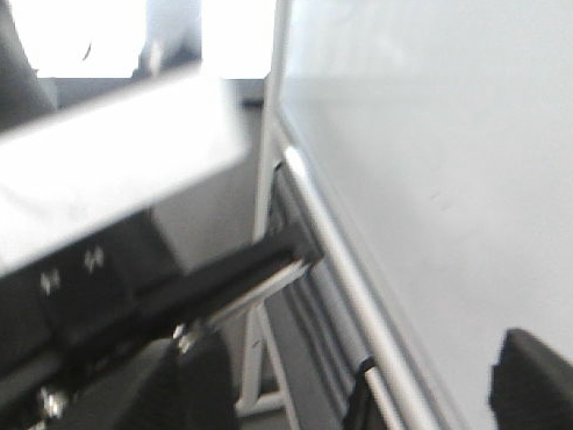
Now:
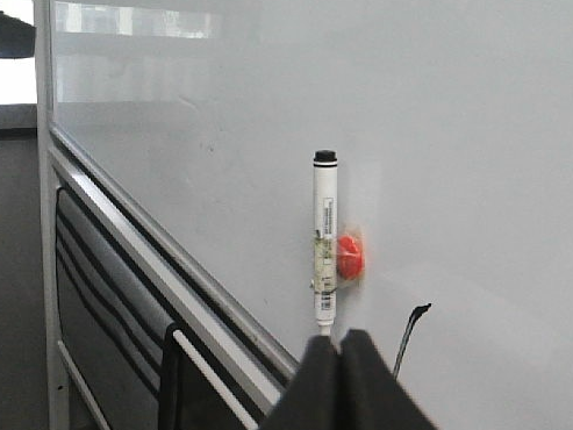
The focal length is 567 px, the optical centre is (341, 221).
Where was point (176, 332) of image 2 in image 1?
[370, 372]
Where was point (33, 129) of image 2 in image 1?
[260, 99]
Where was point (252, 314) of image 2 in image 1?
[465, 414]
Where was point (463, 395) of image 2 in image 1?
out of view
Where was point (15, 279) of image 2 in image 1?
[229, 242]
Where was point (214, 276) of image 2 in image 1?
[423, 343]
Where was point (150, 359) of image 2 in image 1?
[340, 382]
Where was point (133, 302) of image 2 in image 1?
[330, 315]
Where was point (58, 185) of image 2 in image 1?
[275, 162]
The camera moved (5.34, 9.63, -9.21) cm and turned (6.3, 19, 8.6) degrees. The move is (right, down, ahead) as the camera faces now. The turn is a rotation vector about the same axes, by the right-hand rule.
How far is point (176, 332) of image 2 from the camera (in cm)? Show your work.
Match in image 1: (370, 372)
Lens distortion: small
Corrected for the turn = (370, 372) rotated by (-6.3, -19, -8.6) degrees = (205, 456)
Parallax in y = 456 - 332 = 124 px
Pixels from centre = 456 - 221 = 235 px
Depth = (focal length × move down - pixels from centre × move ahead) / parallax = (567 × 9.63 - 235 × (-9.21)) / 124 = (5460.21 - (-2164.35)) / 124 = 7624.56 / 124 = 61.5 cm
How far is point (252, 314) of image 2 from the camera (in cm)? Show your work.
Match in image 1: (465, 414)
Lens distortion: small
Corrected for the turn = (465, 414) rotated by (-6.3, -19, -8.6) degrees = (309, 474)
Parallax in y = 474 - 314 = 160 px
Pixels from centre = 474 - 221 = 253 px
Depth = (focal length × move down - pixels from centre × move ahead) / parallax = (567 × 9.63 - 253 × (-9.21)) / 160 = (5460.21 - (-2330.13)) / 160 = 7790.34 / 160 = 48.7 cm
